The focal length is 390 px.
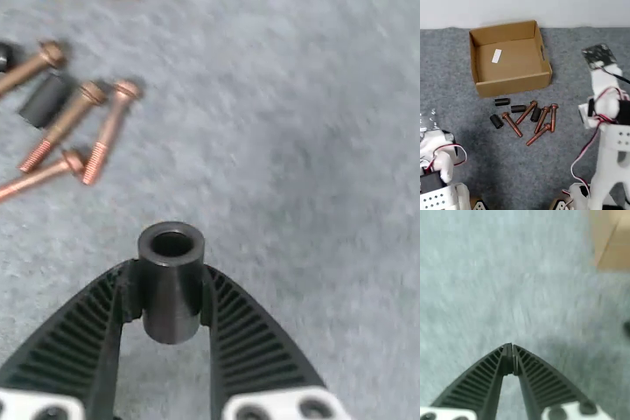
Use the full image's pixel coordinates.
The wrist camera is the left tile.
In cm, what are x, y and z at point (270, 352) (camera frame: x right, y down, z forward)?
(1.4, 3.3, 9.2)

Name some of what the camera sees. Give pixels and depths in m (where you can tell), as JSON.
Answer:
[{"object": "loose sleeve", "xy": [45, 98], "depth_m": 0.250}, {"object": "black sleeve", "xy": [169, 254]}, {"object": "bolts", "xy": [61, 127], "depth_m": 0.254}]

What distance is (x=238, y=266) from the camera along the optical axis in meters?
0.29

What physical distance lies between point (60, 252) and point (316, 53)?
0.769ft

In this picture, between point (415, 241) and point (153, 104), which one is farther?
point (415, 241)

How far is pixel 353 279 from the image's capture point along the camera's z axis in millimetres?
313

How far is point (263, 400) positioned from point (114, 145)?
0.23 metres

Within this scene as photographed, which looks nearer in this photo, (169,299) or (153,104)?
(169,299)

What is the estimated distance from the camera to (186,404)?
11.47 inches

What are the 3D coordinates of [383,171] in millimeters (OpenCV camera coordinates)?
(134, -30, 312)

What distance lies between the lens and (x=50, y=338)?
9.1 cm

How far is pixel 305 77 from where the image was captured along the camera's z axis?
29.6cm

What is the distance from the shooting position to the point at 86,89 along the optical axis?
254 mm

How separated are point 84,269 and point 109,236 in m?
0.03

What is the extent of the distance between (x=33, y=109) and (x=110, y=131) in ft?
0.16

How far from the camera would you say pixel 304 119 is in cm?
29.7

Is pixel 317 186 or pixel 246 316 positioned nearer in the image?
pixel 246 316

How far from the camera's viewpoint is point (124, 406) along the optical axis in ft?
0.93
